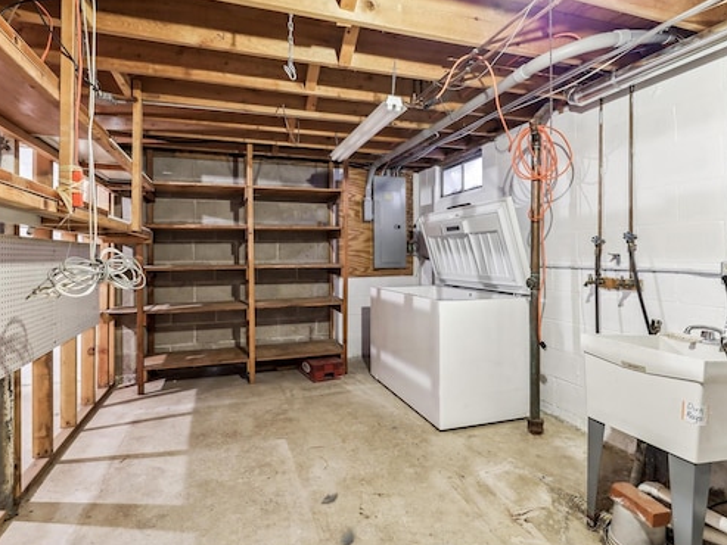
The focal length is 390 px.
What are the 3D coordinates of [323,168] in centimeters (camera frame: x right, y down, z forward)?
(-44, -114, 428)

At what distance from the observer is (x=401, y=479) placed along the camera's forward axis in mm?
2089

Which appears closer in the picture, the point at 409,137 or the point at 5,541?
the point at 5,541

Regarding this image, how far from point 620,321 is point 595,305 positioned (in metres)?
0.17

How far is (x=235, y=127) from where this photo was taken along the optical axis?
305 cm

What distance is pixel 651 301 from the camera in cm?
217

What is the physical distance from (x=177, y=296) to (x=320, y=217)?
167cm

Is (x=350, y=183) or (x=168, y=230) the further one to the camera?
(x=350, y=183)

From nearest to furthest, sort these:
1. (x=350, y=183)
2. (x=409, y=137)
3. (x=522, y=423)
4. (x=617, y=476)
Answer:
(x=617, y=476) → (x=522, y=423) → (x=409, y=137) → (x=350, y=183)

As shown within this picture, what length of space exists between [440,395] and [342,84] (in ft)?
6.96

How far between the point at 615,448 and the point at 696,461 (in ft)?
3.86

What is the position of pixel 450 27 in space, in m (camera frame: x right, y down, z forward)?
(0.42, -1.18, 1.87)

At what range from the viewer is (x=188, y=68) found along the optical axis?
2171 mm

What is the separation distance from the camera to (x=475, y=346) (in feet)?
8.72

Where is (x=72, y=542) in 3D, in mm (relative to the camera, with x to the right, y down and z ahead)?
(-1205, 1119, 1636)

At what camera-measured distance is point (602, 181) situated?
8.02 ft

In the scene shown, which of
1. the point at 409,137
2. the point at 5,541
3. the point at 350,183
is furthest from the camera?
the point at 350,183

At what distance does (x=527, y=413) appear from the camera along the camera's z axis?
283cm

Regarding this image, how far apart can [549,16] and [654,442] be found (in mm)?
1920

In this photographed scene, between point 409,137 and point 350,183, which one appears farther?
point 350,183

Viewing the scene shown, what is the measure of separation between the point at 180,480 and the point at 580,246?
276cm

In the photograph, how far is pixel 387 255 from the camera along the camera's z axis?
4485 millimetres

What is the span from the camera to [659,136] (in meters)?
2.11
